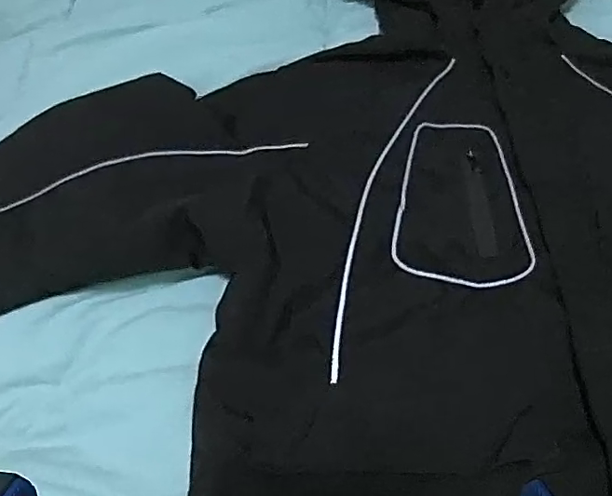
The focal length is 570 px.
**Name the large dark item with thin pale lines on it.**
It is a black jacket.

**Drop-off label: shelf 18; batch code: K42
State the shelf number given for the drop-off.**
The drop-off is shelf 18.

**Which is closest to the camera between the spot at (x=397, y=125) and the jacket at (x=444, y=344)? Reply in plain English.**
Out of the spot at (x=397, y=125) and the jacket at (x=444, y=344), closest to the camera is the jacket at (x=444, y=344).

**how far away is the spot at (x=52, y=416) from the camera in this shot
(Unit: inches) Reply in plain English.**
By my estimate, the spot at (x=52, y=416) is 15.5 in from the camera.

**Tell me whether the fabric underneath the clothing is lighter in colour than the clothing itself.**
Yes, the fabric underneath is lighter than the clothing.

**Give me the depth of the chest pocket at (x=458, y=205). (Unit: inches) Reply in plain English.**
The camera's distance to the chest pocket at (x=458, y=205) comes out to 18.0 in.

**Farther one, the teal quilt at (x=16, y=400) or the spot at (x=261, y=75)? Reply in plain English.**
Of the pair the teal quilt at (x=16, y=400) and the spot at (x=261, y=75), the one farther out is the spot at (x=261, y=75).

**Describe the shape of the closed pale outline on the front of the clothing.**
It is a rounded trapezoid that is wider at the bottom than at the top.

